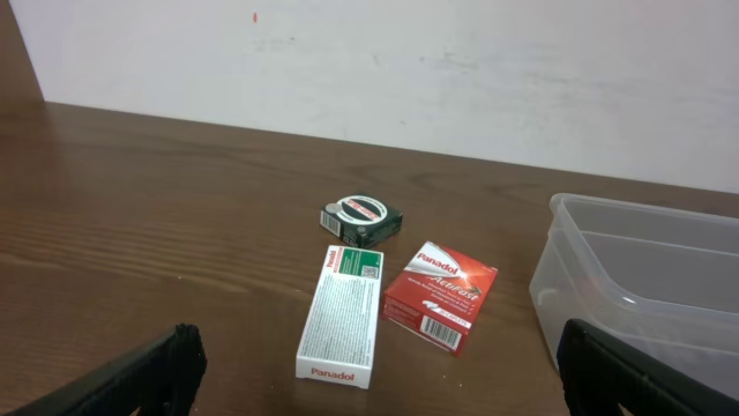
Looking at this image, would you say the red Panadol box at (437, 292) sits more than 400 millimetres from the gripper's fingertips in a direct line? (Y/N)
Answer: N
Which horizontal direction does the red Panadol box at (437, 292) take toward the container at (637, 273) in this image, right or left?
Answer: right
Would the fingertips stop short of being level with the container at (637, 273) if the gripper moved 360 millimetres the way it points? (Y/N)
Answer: N
